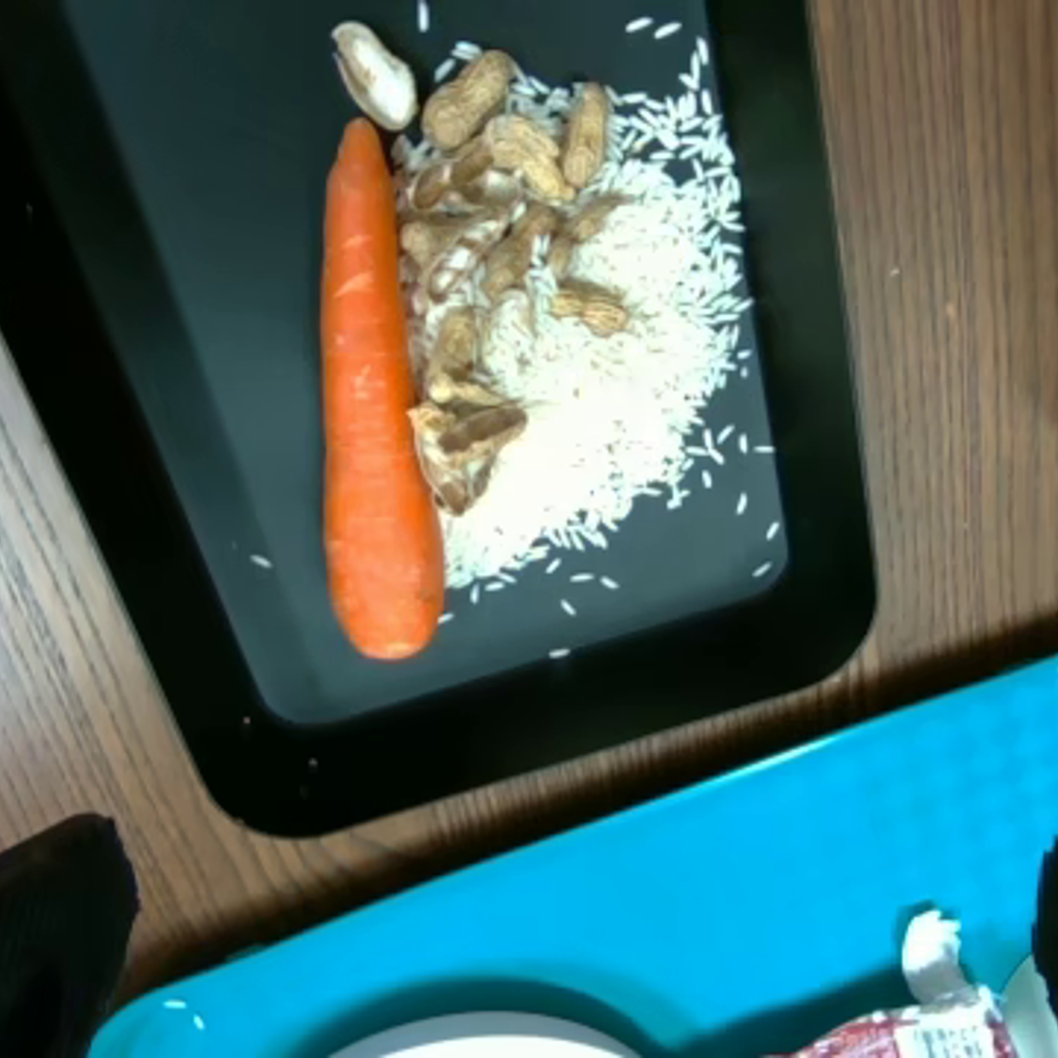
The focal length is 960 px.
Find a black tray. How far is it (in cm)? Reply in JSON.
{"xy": [124, 121], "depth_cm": 22.5}
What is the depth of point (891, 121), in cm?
26.2
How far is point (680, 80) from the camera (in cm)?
24.5
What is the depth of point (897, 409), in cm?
29.3
